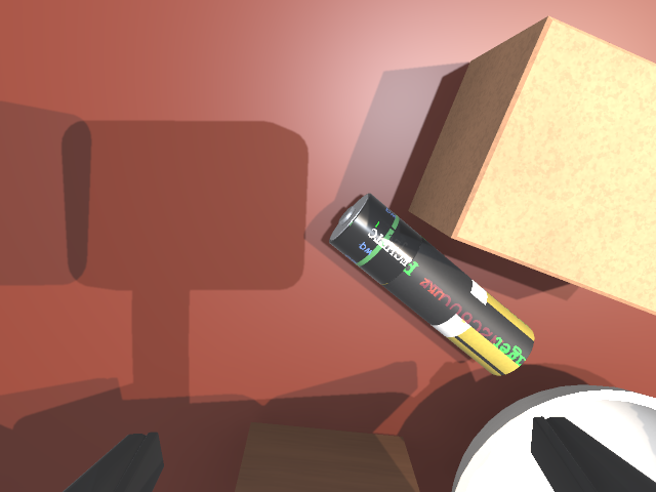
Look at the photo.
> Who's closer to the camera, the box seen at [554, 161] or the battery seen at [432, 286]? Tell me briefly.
Looks like the box.
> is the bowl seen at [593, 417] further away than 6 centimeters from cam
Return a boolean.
true
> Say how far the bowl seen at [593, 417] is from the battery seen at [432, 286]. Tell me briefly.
8 centimeters
